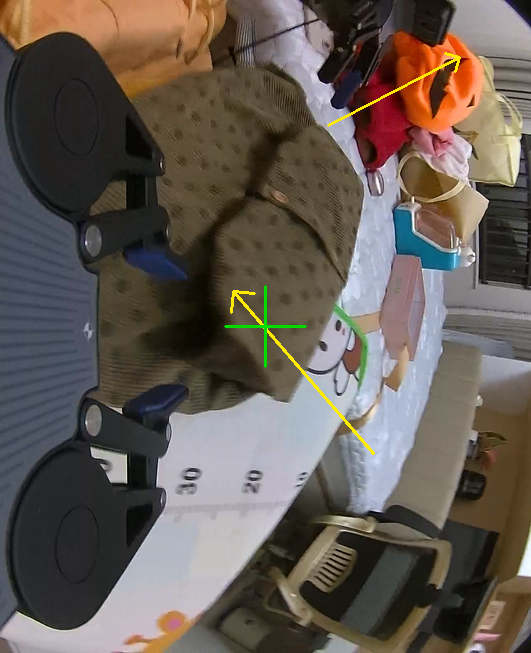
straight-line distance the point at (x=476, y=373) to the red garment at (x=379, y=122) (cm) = 177.0
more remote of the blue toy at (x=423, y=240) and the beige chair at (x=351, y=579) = beige chair
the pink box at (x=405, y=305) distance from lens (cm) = 60.0
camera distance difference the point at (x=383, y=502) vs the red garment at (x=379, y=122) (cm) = 66.2
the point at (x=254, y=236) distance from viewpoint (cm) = 23.8
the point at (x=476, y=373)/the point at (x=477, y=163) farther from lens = point at (x=476, y=373)
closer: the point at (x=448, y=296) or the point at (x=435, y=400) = point at (x=435, y=400)
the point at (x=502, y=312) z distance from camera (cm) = 202.8
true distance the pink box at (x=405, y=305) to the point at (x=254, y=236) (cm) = 48.9
